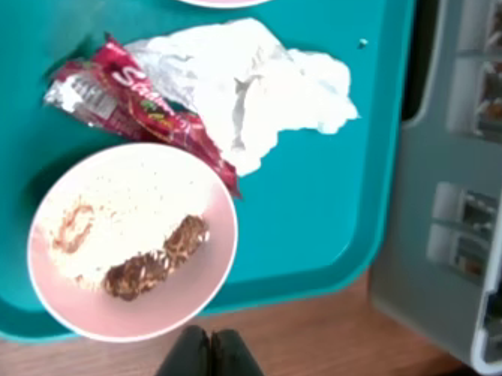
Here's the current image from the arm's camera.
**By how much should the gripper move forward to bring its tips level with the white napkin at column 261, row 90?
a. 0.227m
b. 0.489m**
a

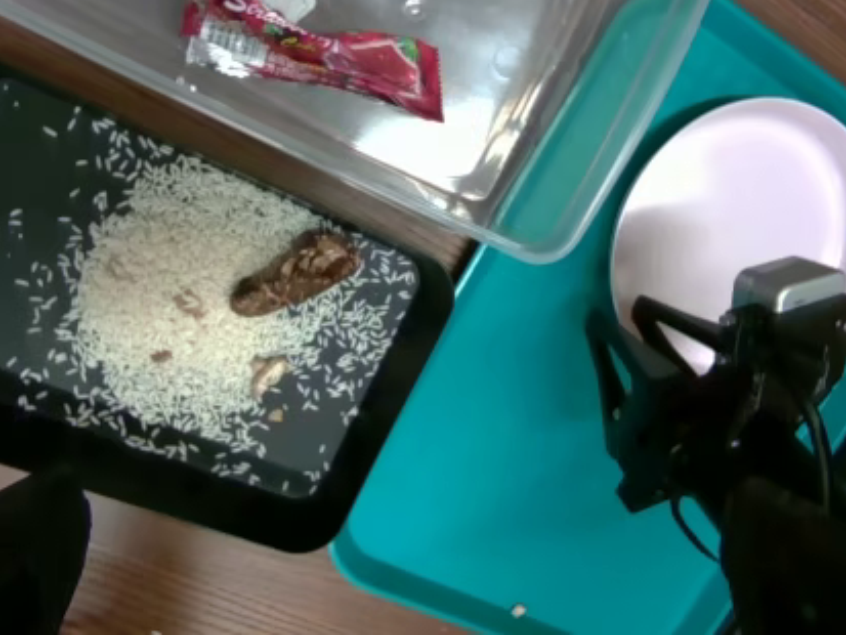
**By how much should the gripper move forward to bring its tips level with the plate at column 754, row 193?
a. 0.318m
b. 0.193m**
a

